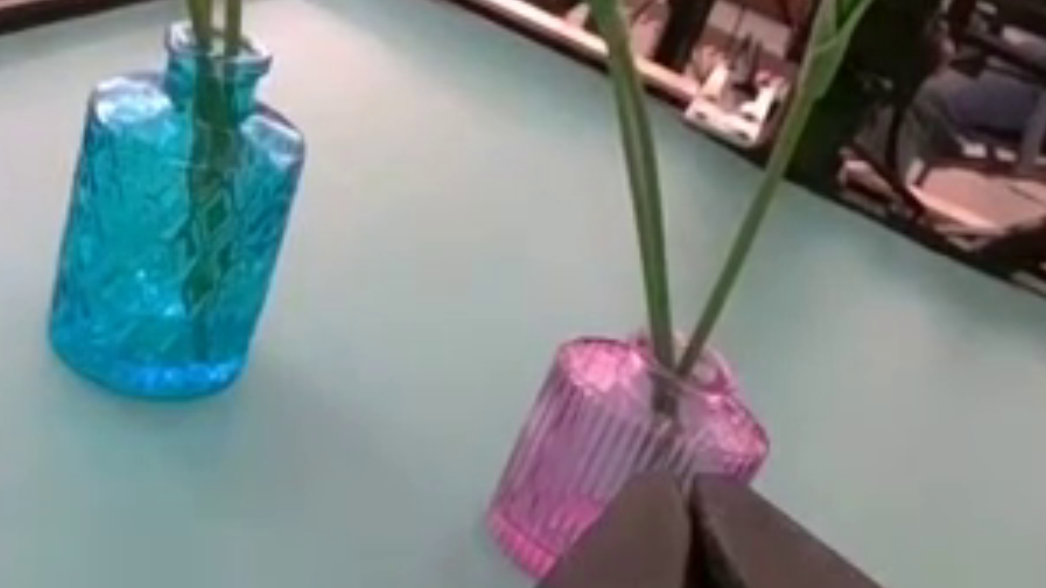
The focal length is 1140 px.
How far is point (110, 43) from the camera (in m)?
0.56
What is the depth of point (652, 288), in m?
0.33
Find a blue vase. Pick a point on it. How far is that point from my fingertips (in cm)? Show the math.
Where the fingertips would meet: pixel (696, 533), depth ≈ 11.0 cm
Blue vase: pixel (190, 155), depth ≈ 33.1 cm
Forward = object depth − fingertip depth = 33.1 − 11.0 = 22.1 cm
Right of the fingertips ≈ -12.7 cm
Down from the fingertips ≈ -7.1 cm
Distance = √(forward² + right² + down²) = √(22.1² + (-12.7)² + (-7.1)²) = 26.5 cm
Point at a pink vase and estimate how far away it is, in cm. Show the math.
Pixel: (596, 442)
Edges: (497, 485), (730, 378)
Size in the image = √((730 − 497)² + (485 − 378)²) = 256 px
Real size ≈ 8.1 cm
Depth = focal length × real size ÷ size in the image = 1140 × 8.1 ÷ 256 = 36.1 cm
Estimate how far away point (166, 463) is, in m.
0.34
